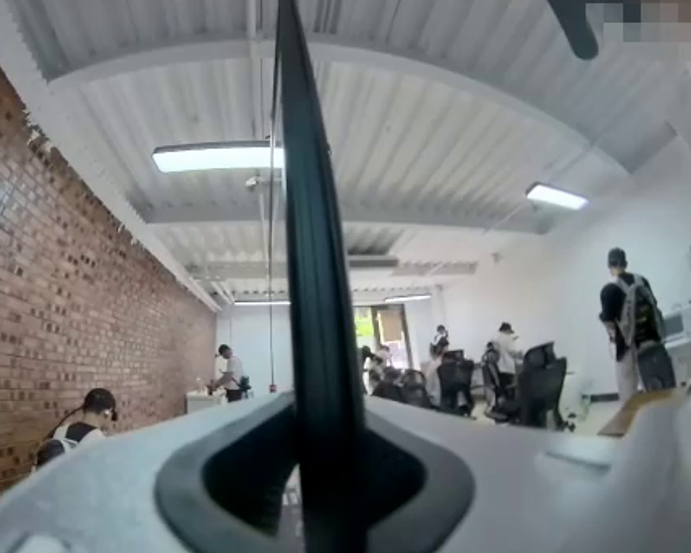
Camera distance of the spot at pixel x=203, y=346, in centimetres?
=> ~350.8 centimetres
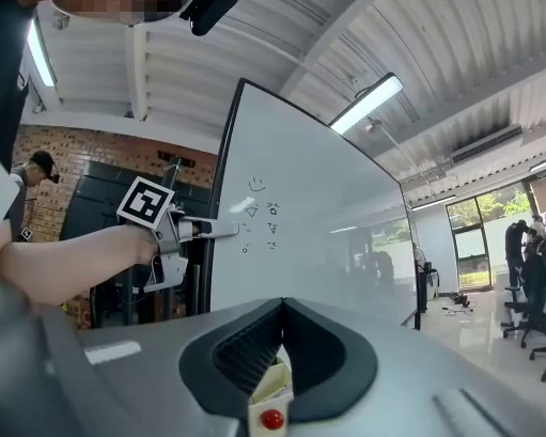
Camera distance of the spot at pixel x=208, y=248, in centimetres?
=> ~24.9 centimetres
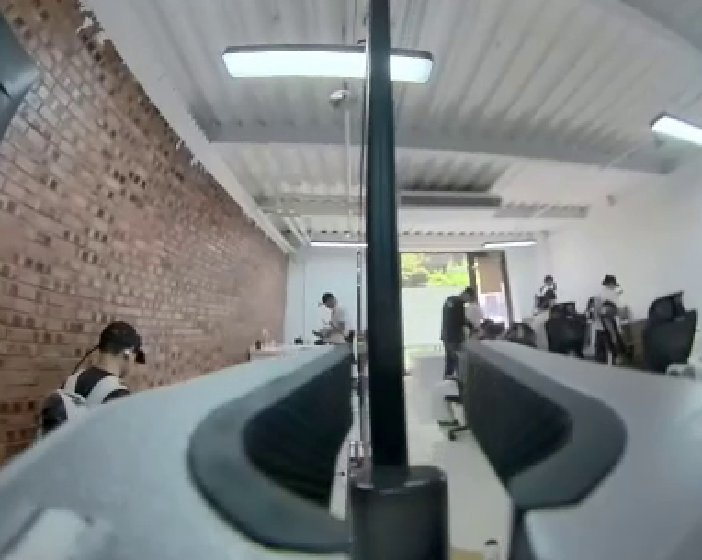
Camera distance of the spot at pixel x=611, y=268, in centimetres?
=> ~295.9 centimetres
